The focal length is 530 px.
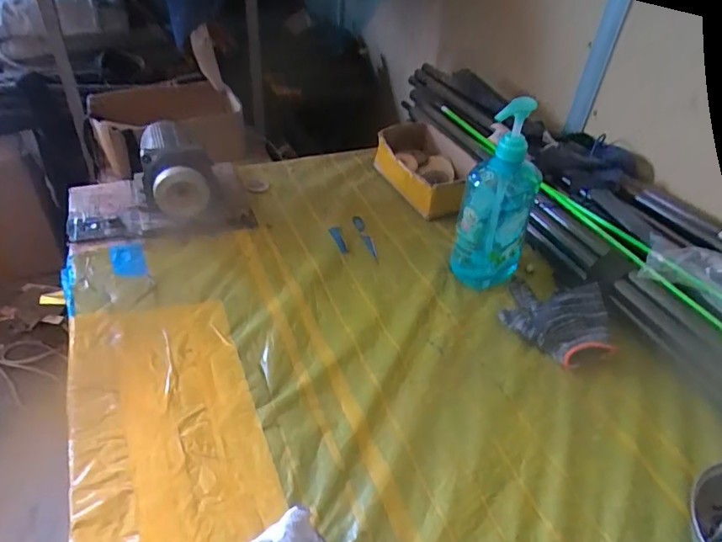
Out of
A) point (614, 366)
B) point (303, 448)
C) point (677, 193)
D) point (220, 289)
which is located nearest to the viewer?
point (303, 448)

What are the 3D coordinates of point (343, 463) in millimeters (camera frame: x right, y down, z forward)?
(-17, 194, 532)

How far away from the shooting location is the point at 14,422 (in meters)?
1.306

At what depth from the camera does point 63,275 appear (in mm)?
695

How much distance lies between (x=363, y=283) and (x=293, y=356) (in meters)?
0.161

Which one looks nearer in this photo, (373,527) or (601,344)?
(373,527)

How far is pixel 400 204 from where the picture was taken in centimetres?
88.7

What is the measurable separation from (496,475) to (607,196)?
515 mm

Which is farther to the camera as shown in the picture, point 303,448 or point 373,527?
point 303,448

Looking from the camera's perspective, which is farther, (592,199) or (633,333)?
(592,199)

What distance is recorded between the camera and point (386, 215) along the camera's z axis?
86.0 cm

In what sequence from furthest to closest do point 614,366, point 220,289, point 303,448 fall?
point 220,289 → point 614,366 → point 303,448

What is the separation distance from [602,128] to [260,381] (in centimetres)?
73.7

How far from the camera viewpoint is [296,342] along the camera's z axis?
25.28 inches

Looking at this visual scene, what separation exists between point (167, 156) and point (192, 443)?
1.402 ft

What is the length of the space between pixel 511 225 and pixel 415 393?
0.845 feet

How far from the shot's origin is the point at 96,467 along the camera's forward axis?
50.6 centimetres

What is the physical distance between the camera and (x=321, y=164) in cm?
96.2

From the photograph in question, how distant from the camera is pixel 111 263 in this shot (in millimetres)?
718

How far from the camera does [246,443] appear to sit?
1.764 ft

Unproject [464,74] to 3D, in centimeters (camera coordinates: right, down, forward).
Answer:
(23.0, -43.4, 116.4)

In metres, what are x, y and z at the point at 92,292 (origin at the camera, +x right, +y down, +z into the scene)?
(-0.343, 0.027, 0.674)

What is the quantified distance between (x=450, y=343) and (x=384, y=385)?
10.9 centimetres
